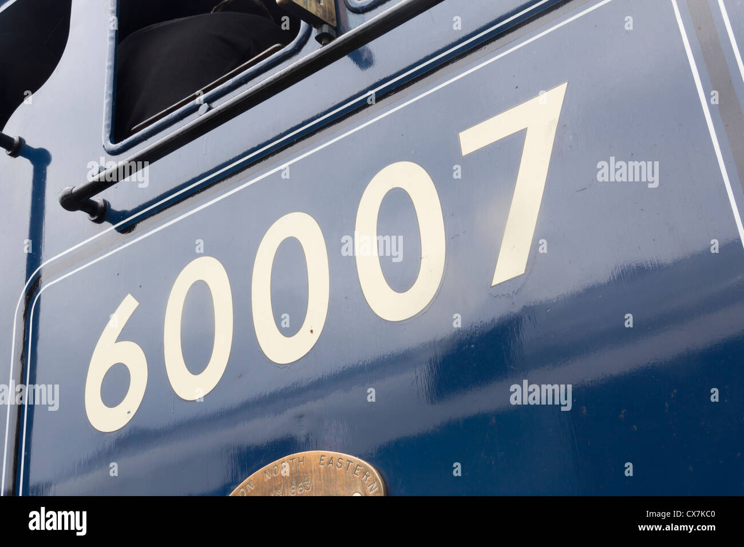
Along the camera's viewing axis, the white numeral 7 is 1.89 m out.
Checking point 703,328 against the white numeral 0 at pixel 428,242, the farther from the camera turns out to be the white numeral 0 at pixel 428,242.
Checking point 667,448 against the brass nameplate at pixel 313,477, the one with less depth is point 667,448.
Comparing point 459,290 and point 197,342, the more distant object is point 197,342.
